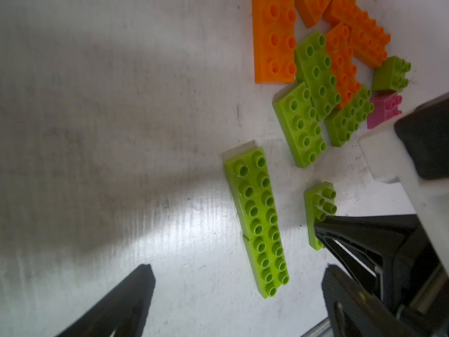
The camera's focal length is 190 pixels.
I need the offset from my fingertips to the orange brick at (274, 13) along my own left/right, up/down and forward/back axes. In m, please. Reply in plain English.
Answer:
For the tool tip to get to the orange brick at (274, 13), move it 0.024 m to the right, 0.118 m up and 0.094 m forward.
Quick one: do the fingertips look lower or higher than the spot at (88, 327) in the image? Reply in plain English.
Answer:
The fingertips are higher in the image.
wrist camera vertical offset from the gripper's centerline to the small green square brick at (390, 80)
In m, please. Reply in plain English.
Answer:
In the gripper frame, the vertical correction needed to align with the small green square brick at (390, 80) is 0.075 m up.
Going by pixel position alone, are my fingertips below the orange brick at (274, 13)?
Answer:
Yes.
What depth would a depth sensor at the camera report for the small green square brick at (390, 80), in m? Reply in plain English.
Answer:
The distance between the lens and the small green square brick at (390, 80) is 0.204 m.
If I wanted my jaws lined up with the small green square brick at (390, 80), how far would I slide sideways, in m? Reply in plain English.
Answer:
The lateral shift required before the jaws line up with the small green square brick at (390, 80) is 0.165 m to the right.
